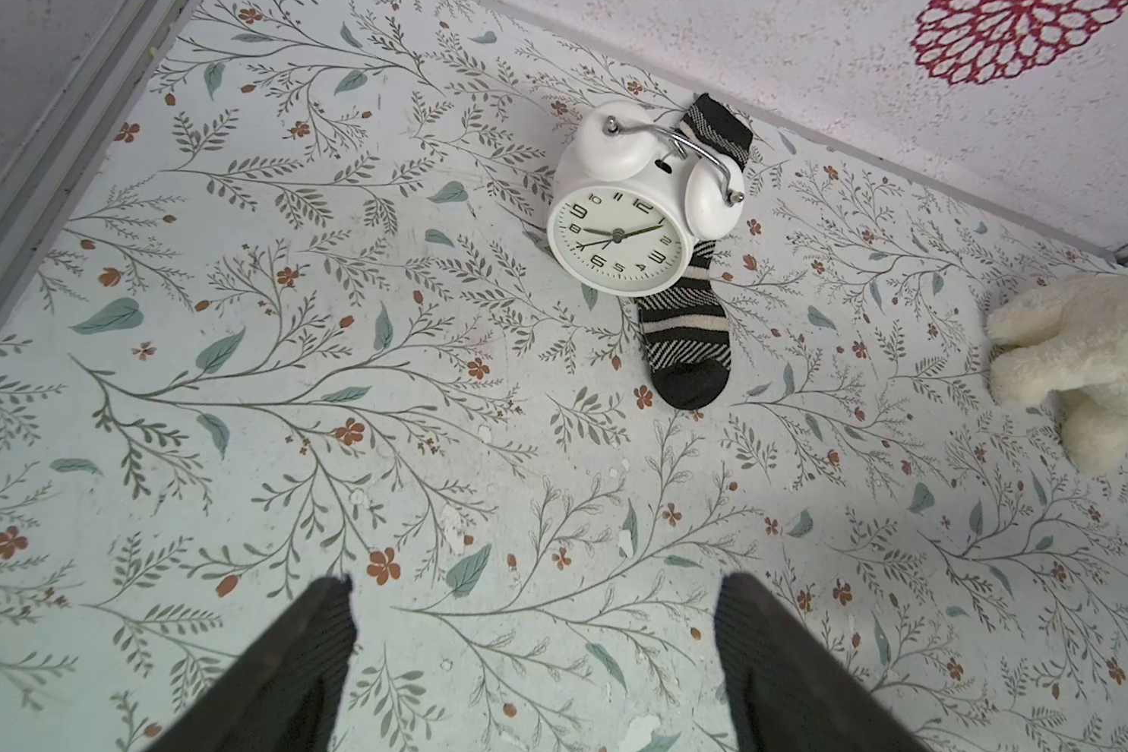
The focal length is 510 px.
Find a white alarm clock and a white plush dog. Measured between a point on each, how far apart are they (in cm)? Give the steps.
White alarm clock: pixel (646, 192), depth ≈ 31.1 cm
White plush dog: pixel (1107, 347), depth ≈ 44.5 cm
Offset in the image plane ≈ 44.1 cm
Depth offset = 44.5 - 31.1 = 13.4 cm
Straight-line distance = sqrt(offset in the image plane^2 + depth offset^2) = sqrt(44.1^2 + 13.4^2) = 46.1 cm
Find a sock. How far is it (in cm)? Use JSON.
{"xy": [681, 315], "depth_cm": 40.8}
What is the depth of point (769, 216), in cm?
49.0
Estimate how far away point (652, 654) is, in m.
0.318
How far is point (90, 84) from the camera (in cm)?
36.3
